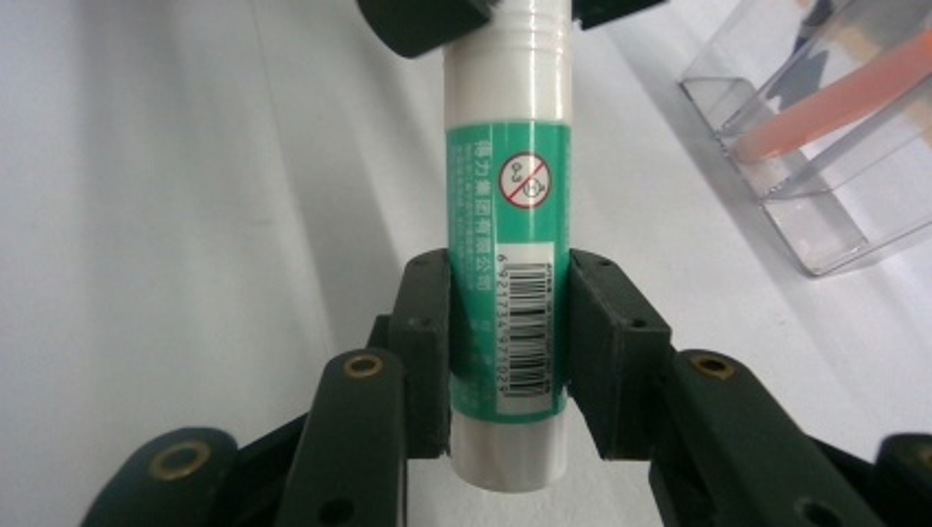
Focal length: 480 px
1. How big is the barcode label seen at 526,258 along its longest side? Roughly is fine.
30 millimeters.
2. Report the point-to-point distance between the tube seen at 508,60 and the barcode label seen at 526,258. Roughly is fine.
33 millimeters.
